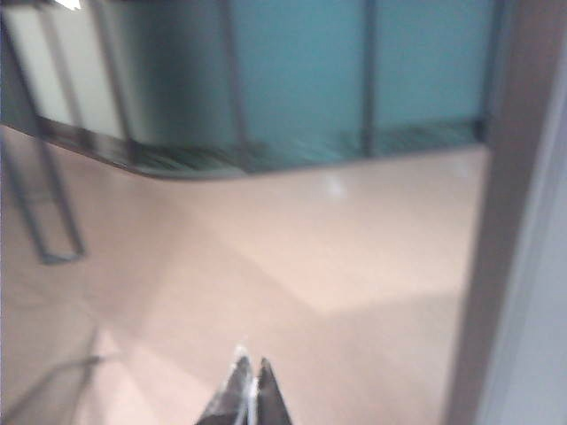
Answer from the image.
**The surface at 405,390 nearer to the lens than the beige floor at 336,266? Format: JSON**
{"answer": true}

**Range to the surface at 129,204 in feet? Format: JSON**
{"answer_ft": 8.8}

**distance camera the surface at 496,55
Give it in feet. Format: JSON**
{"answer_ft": 10.3}

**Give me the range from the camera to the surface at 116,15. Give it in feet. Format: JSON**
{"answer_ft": 8.2}

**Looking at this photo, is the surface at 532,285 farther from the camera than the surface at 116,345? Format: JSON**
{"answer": false}

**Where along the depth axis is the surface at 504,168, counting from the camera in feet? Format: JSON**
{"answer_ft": 1.8}

